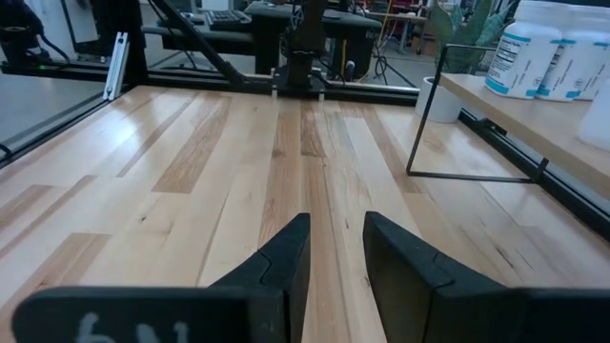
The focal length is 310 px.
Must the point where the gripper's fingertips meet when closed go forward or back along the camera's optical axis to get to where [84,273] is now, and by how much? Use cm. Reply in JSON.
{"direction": "forward", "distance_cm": 14.8}

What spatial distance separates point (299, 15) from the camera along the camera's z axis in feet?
2.012

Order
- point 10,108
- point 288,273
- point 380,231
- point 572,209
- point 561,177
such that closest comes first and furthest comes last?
point 288,273, point 380,231, point 572,209, point 561,177, point 10,108

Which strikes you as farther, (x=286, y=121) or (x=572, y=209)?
(x=286, y=121)

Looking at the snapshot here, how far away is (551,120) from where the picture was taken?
25.3 centimetres

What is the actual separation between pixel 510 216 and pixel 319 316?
0.291 metres

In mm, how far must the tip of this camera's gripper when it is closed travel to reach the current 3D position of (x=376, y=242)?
24

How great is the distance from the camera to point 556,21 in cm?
27.7

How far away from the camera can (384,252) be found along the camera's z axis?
0.082 metres

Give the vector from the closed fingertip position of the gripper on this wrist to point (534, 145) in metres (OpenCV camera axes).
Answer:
(0.155, -0.041, 0.116)

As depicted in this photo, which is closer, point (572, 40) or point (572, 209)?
point (572, 40)

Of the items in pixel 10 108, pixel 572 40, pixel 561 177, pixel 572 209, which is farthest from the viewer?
pixel 10 108

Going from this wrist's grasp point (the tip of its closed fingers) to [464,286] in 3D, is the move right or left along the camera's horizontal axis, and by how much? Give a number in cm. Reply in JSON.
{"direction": "right", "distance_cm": 1.9}

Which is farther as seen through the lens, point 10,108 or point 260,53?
point 260,53

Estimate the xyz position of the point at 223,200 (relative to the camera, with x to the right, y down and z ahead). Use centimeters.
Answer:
(-9.8, 2.8, 36.1)

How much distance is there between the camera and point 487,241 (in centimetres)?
34.1

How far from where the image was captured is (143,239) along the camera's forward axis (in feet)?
0.973

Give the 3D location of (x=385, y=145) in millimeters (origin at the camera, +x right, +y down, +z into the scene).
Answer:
(135, -54, 538)

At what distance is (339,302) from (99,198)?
0.931ft

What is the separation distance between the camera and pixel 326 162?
463mm

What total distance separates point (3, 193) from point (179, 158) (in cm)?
18.7

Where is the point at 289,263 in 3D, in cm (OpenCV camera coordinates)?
(-0.4, 1.9, 6.9)

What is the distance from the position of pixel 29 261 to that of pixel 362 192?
0.344m

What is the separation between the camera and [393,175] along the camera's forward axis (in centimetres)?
44.7

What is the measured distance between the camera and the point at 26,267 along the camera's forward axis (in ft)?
0.843

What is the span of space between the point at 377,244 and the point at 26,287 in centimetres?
29.5

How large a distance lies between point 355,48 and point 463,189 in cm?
108.1
